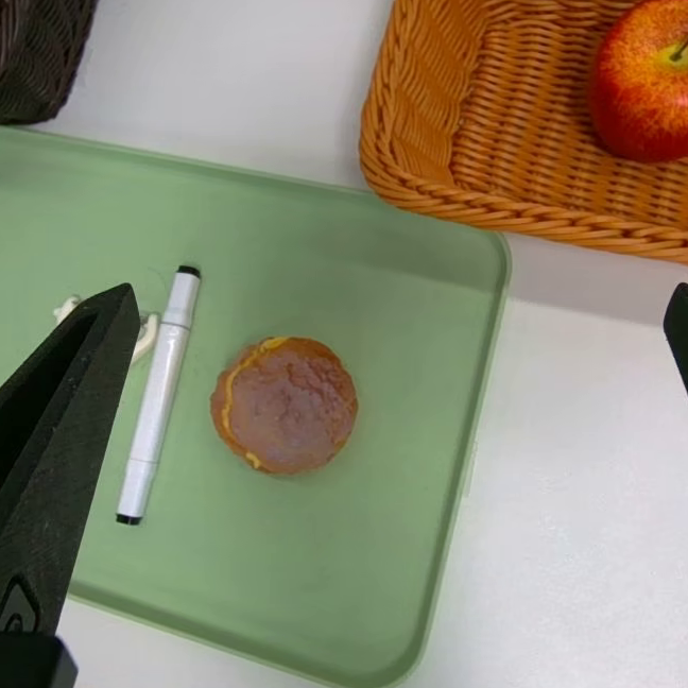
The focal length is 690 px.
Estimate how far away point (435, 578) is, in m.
0.368
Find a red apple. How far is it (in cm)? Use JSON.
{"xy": [672, 73], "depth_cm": 32.7}
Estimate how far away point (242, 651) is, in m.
0.374
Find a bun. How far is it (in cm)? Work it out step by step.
Location: (284, 406)
Edge pixels: (240, 457), (335, 352)
Size in the image = √((335 − 240)² + (457 − 352)²) = 142 px
Real size ≈ 7.3 cm
Depth = focal length × real size ÷ size in the image = 690 × 7.3 ÷ 142 = 35.5 cm
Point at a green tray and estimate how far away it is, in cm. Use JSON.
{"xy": [313, 588], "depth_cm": 37.6}
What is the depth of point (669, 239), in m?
0.302
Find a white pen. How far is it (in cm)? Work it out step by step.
Location: (159, 395)
Edge pixels: (128, 525), (188, 266)
Size in the image = √((188 − 128)² + (525 − 266)²) = 266 px
Real size ≈ 15.4 cm
Depth = focal length × real size ÷ size in the image = 690 × 15.4 ÷ 266 = 39.9 cm
